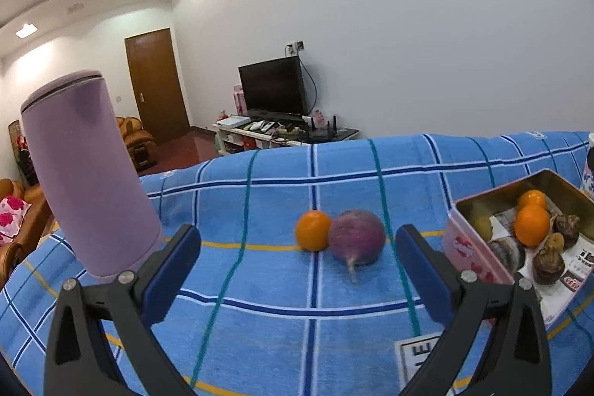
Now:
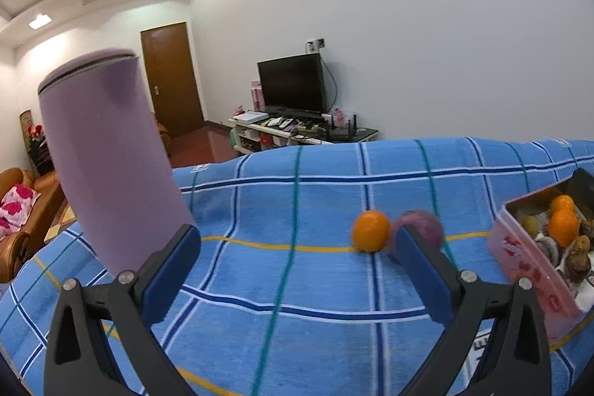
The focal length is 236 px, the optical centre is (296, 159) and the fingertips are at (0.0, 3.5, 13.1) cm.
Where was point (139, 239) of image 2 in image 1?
[110, 240]
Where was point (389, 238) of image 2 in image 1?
[328, 238]
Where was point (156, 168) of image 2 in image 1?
[125, 178]
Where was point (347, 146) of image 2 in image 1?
[300, 149]
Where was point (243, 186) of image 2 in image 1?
[202, 189]
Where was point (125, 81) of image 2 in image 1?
[93, 101]
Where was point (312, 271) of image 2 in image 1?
[256, 268]
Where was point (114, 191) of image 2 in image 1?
[87, 198]
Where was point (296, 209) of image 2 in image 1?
[247, 210]
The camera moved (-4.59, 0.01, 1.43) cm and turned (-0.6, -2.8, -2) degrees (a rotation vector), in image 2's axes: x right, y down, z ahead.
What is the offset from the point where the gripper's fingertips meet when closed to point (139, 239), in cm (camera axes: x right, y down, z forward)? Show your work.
Match in image 1: (110, 240)
Lens distortion: too large to triangulate
Depth ≈ 17.8 cm
Right of the camera ≈ -15.0 cm
Down from the camera ≈ 7.6 cm
From the fingertips = (right, down, depth) - fingertips = (-15.0, 7.6, 17.8) - (0.0, 3.5, 13.1) = (-15.0, 4.1, 4.7) cm
Between the fingers? no
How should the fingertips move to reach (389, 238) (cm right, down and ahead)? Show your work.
Match in image 1: (328, 238)
Lens distortion: too large to triangulate
Depth ≈ 19.0 cm
Right of the camera ≈ 8.3 cm
Down from the camera ≈ 7.0 cm
From the fingertips = (right, down, depth) - fingertips = (8.3, 7.0, 19.0) - (0.0, 3.5, 13.1) = (8.3, 3.5, 5.9) cm
Between the fingers? no
